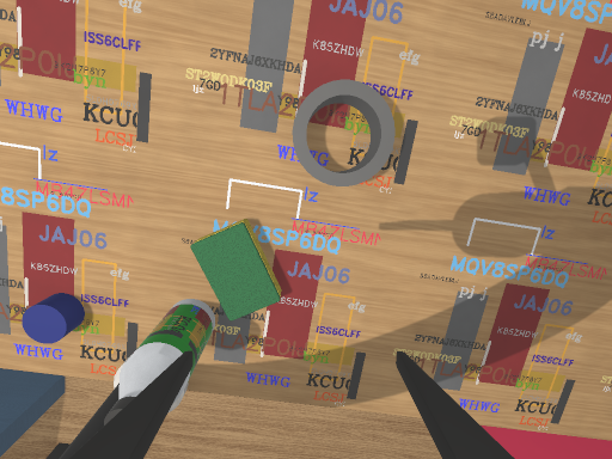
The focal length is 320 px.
The range from the camera to the point at 299,405 is 152 centimetres.
In this image, the depth of the sponge near 237,269 is roughly 37 centimetres.
Between the cylinder near 53,318 and the bottle near 165,348, the one closer to the camera is the bottle.
